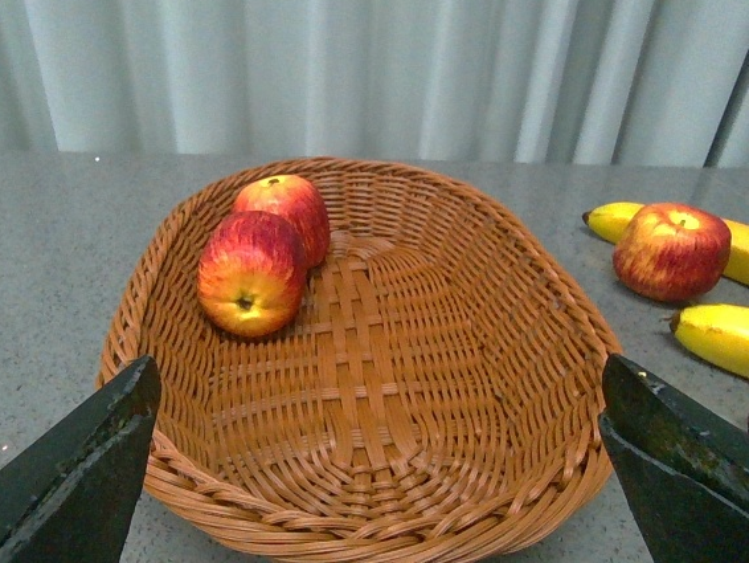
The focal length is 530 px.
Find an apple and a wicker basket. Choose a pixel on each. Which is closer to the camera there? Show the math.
Apple: at (671, 251), depth ≈ 36.9 cm
Wicker basket: at (414, 423), depth ≈ 26.9 cm
Comparison: 26.9 < 36.9
Closer: wicker basket
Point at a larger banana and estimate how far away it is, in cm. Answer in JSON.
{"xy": [606, 219], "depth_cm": 46.4}
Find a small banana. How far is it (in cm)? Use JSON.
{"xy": [712, 331], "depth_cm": 32.7}
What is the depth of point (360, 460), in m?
0.250
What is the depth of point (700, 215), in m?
0.374
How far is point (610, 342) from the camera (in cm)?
23.8
